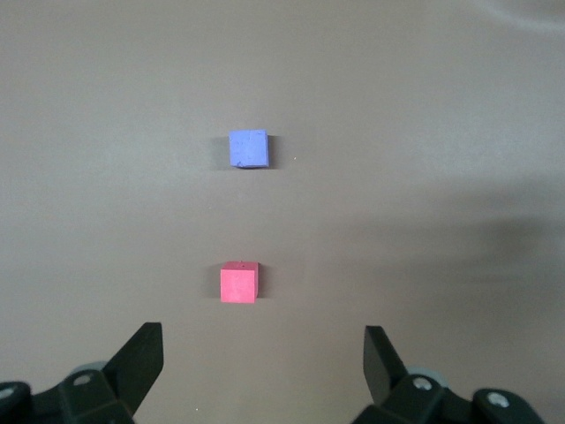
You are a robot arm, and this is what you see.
Input: Ranked by vertical place in the image, with rank 1 nearest the top edge, which of the red-pink cube seen at (238, 283) or the purple cube seen at (248, 148) has the lower-numbered rank? Format: JSON
Output: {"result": "the purple cube"}
Input: From the camera's view, which way should the gripper move to reach the red-pink cube seen at (238, 283): left or right? Format: JSON
Output: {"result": "left"}
